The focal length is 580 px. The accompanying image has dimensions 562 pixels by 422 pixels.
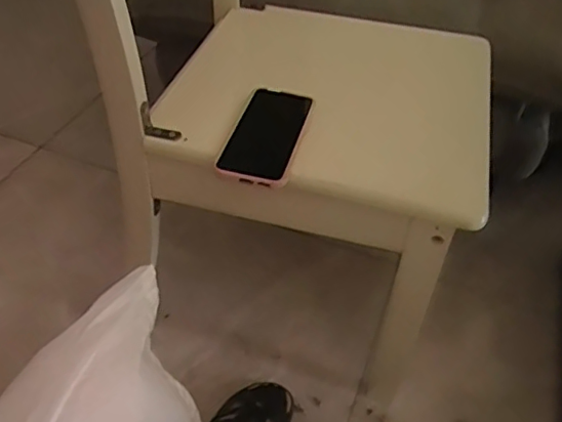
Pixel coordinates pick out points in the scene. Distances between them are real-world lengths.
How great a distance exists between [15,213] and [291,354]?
23.45 inches

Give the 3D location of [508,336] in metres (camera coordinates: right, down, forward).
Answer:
(0.393, 0.217, 0.998)

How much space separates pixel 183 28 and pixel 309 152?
0.305m

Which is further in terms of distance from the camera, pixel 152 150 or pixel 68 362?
pixel 152 150

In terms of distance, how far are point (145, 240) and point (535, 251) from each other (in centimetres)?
73.0

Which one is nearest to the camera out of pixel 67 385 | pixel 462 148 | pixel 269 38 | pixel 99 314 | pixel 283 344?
pixel 67 385

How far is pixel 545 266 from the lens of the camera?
1.071 metres

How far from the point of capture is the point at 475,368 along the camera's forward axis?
954 millimetres

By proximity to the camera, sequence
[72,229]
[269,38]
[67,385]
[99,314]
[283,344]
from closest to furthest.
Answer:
1. [67,385]
2. [99,314]
3. [269,38]
4. [283,344]
5. [72,229]

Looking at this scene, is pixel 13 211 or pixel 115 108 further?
pixel 13 211

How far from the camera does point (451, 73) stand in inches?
25.04

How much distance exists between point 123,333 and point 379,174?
32.7cm

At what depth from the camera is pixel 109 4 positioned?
0.562m

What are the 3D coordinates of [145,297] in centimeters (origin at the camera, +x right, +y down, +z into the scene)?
(-10.9, 7.0, 46.4)

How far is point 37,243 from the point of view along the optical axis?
1066mm

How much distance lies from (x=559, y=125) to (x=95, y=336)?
38.39 inches

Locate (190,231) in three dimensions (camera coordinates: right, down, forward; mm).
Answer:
(-167, 39, 1063)

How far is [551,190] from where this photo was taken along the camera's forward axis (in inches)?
43.34

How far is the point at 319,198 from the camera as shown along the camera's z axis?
63.4 centimetres

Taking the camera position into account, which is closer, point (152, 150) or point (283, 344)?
point (152, 150)

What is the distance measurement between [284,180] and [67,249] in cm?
61.1

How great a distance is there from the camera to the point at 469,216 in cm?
59.2

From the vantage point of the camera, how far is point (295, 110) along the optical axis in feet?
2.217
